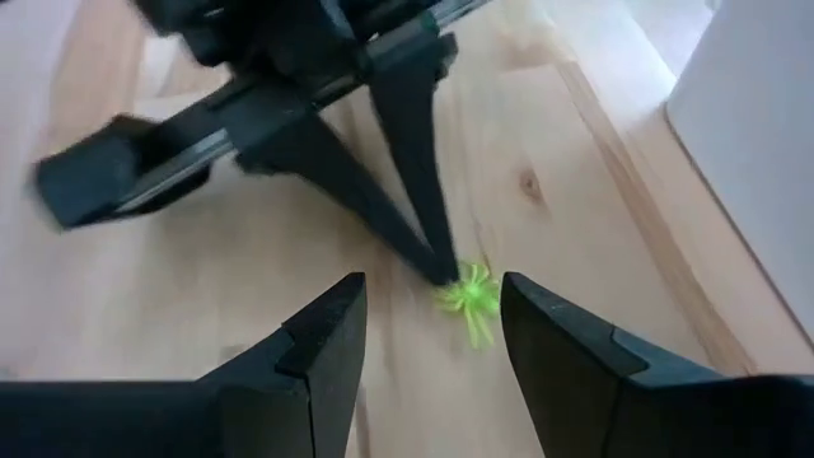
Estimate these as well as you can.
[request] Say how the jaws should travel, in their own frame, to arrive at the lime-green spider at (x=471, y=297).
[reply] 0.5in to the right, 0.8in down, 1.4in forward.
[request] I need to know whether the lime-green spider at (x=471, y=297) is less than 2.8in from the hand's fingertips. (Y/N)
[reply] Y.
